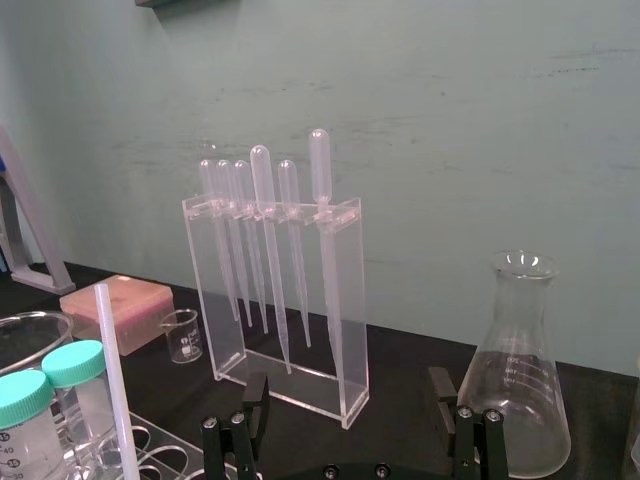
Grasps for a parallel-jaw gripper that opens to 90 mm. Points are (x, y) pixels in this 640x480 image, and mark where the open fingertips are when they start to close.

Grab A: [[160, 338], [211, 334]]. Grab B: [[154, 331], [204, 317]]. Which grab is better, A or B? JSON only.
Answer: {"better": "A", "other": "misses"}

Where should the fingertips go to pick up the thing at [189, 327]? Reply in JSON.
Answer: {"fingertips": [[156, 348], [210, 332]]}

